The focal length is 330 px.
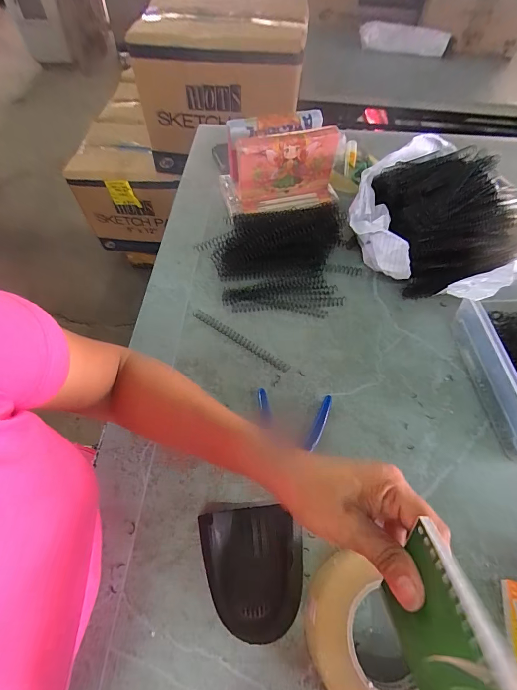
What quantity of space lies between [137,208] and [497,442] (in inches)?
58.04

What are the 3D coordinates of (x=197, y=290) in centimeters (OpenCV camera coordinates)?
(-9.3, -7.9, 50.0)

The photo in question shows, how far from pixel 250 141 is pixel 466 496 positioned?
0.559 meters

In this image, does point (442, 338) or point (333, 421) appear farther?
point (442, 338)

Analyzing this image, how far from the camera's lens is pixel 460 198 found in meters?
0.477

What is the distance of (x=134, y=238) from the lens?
156.9cm

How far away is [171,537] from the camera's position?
1.048ft

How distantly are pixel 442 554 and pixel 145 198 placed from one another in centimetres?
148.6

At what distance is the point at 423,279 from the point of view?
505 mm

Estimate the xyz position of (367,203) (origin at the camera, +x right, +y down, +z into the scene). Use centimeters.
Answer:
(15.2, -19.8, 49.0)

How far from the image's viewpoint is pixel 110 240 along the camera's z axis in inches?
64.06

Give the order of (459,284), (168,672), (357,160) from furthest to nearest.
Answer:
(357,160)
(459,284)
(168,672)

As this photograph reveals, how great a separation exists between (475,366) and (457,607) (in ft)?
1.134

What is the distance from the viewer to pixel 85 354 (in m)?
0.286

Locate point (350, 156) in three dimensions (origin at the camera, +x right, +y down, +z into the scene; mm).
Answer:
(176, -362, 679)

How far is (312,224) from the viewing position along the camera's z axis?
20.34 inches

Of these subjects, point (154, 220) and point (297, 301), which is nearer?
point (297, 301)

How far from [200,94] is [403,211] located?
3.254 feet

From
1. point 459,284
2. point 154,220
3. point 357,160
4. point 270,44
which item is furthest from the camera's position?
point 154,220

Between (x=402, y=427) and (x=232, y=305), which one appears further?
(x=232, y=305)

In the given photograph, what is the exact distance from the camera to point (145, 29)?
115.9 centimetres

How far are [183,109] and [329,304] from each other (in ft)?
3.725

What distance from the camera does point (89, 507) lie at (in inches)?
9.06
